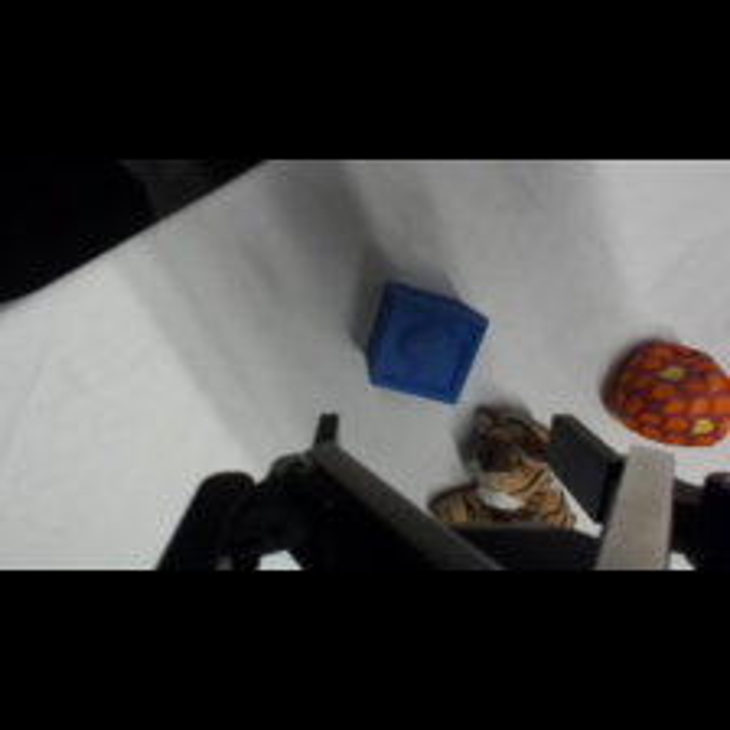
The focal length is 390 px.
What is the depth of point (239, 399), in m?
0.288
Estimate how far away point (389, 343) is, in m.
0.229
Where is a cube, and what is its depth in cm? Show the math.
Pixel: (425, 340)
Edges: (411, 392), (438, 295)
Size in pixels = sqrt((438 - 411)^2 + (392 - 295)^2) = 101 px
Real size ≈ 6.0 cm
Depth = focal length * real size / size in pixels = 390 * 6.0 / 101 = 23.2 cm
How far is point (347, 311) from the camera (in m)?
0.272
